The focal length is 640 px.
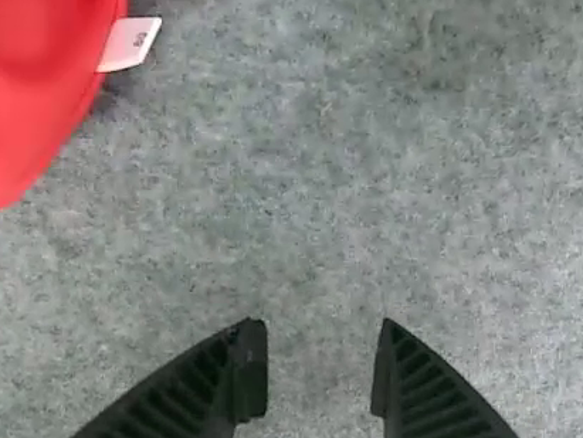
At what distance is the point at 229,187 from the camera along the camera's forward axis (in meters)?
0.21

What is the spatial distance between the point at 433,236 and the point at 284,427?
88 mm

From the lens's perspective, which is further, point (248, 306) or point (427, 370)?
point (248, 306)

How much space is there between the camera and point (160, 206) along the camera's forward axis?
20.7cm

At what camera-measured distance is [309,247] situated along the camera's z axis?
0.21 meters

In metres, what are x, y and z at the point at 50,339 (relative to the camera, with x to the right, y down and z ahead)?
(-0.081, 0.041, 0.218)

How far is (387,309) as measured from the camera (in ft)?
0.72

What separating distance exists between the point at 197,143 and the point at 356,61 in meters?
0.06

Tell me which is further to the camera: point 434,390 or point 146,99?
point 146,99

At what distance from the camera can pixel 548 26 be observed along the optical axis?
7.68 inches

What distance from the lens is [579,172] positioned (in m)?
0.21

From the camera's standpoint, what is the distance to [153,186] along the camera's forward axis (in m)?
0.20

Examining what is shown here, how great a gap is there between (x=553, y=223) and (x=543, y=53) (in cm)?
5.6

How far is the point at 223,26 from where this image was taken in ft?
0.63

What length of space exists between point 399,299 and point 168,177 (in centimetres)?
8.7

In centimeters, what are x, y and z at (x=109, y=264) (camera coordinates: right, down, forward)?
(-5.9, 1.5, 21.1)

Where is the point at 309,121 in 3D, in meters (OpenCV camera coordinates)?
(0.006, -0.031, 0.201)

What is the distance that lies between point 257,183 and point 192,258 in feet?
0.11

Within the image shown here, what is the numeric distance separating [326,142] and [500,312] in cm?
8.6

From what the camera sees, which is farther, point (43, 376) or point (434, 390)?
point (43, 376)

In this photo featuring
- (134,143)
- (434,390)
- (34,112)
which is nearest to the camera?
(434,390)

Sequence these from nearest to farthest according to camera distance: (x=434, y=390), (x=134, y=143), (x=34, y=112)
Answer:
(x=434, y=390)
(x=34, y=112)
(x=134, y=143)

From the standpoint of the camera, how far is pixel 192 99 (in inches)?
7.79
